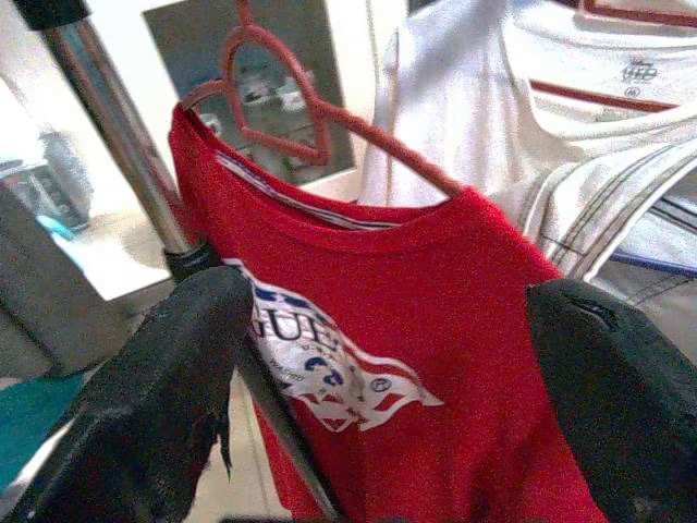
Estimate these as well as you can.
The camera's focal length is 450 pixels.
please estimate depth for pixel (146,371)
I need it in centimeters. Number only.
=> 6
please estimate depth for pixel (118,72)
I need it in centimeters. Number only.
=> 18
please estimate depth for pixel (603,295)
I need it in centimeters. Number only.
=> 8
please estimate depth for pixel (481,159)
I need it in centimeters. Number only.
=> 41
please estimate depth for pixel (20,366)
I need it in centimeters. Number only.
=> 94
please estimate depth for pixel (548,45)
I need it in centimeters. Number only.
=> 34
